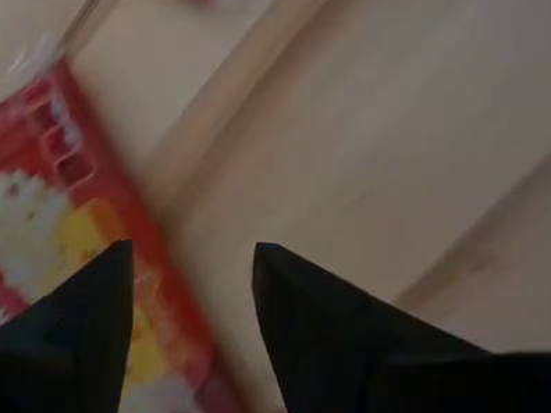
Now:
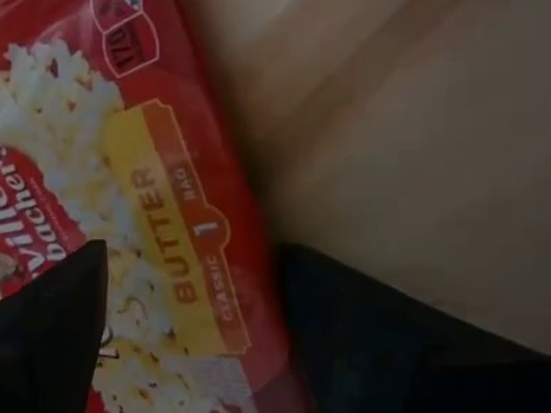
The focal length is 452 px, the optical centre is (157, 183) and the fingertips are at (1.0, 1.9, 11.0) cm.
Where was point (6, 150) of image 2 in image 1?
out of view
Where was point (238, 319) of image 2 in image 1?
[174, 341]
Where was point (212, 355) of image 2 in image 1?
[160, 375]
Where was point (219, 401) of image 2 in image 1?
out of view
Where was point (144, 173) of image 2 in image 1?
[95, 250]
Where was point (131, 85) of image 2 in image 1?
[77, 193]
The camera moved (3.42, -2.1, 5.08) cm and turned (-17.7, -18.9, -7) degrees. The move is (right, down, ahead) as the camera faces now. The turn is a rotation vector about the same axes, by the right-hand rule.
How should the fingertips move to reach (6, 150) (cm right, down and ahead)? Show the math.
Match in image 1: out of view, so can't triangulate
Depth by eye ≈ 12.2 cm
Right of the camera = (x − centre x) × depth ÷ focal length = (6 − 157) × 12.2 ÷ 452 = -4.1 cm
Down from the camera = (y − centre y) × depth ÷ focal length = (150 − 183) × 12.2 ÷ 452 = -0.9 cm
Offset = (right, down, depth) − fingertips = (-4.1, -0.9, 12.2) − (1.0, 1.9, 11.0) = (-5.1, -2.8, 1.2) cm
Would the fingertips close on that exact spot? no
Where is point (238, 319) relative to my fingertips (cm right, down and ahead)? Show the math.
Match in image 1: (174, 341)
Lens distortion: small
Corrected for the turn = (174, 341) rotated by (17.7, 18.9, 7) degrees = (314, 210)
Parallax in y = 210 − 319 = -109 px
Pixels from centre = 210 − 183 = 27 px
Depth = (focal length × move down − pixels from centre × move ahead) ÷ parallax = (452 × (-2.1) − 27 × 5.08) ÷ (-109) = (-949.2 − 137.16) ÷ (-109) = -1086.36 ÷ (-109) = 10.0 cm
Right of the camera = (x − centre x) × depth ÷ focal length = (238 − 157) × 10.0 ÷ 452 = 1.8 cm
Down from the camera = (y − centre y) × depth ÷ focal length = (319 − 183) × 10.0 ÷ 452 = 3.0 cm
Offset = (right, down, depth) − fingertips = (1.8, 3.0, 10.0) − (1.0, 1.9, 11.0) = (0.8, 1.1, -1.0) cm
Would the fingertips close on that exact spot? yes
